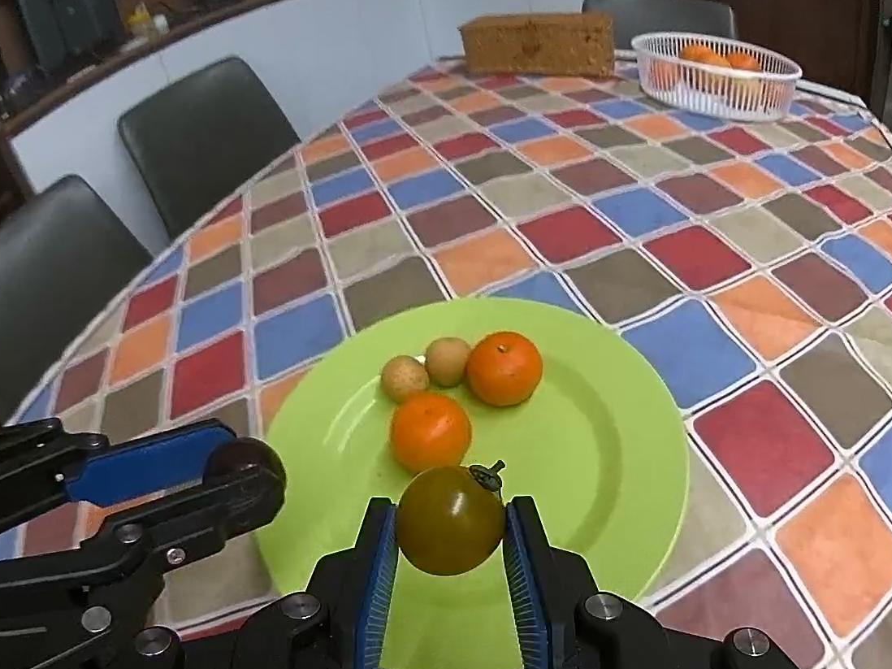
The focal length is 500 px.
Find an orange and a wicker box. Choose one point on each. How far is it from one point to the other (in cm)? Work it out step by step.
Orange: pixel (426, 427), depth ≈ 23.9 cm
Wicker box: pixel (571, 45), depth ≈ 66.8 cm
Gap in the image plane ≈ 59.7 cm
Depth gap = 66.8 - 23.9 = 42.9 cm
Total distance = √(gap in the image plane² + depth gap²) = √(59.7² + 42.9²) = 73.5 cm
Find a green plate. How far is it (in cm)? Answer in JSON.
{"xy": [594, 445], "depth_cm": 25.0}
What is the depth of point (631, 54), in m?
0.815
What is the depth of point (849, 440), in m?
0.223
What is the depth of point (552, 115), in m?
0.585
